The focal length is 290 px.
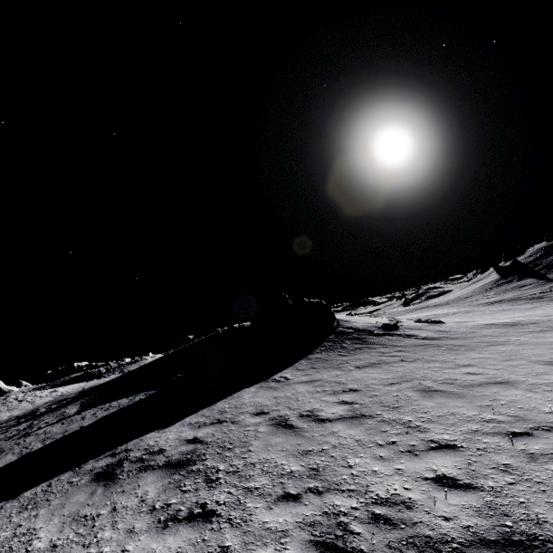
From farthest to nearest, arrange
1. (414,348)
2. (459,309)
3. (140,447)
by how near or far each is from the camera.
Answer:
1. (459,309)
2. (414,348)
3. (140,447)

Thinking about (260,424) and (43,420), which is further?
(43,420)

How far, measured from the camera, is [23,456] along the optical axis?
32.0ft

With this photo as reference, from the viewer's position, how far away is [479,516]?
3.44 meters

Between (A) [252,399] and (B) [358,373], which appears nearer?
(A) [252,399]

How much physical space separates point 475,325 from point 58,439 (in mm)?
22968

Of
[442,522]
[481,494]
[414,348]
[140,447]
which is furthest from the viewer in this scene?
[414,348]

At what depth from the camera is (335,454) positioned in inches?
216

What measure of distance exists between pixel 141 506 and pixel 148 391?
11.9 metres

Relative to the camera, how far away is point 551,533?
10.0 ft

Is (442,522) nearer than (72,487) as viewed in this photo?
Yes

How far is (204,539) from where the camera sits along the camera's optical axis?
390cm

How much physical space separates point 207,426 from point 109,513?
340cm

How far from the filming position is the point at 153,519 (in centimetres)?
460

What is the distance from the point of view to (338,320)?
21.9 meters

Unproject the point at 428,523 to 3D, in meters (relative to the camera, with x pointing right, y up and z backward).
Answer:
(1.80, -2.94, -3.47)

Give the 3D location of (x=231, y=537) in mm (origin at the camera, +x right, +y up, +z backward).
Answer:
(-590, -3420, -3839)

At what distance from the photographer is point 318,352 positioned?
1636cm

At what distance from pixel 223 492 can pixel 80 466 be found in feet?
16.7

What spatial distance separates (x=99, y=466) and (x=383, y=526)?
696cm

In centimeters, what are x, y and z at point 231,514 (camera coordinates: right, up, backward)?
(-66, -349, -429)

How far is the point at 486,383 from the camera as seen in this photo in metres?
7.78

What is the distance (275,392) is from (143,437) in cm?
432
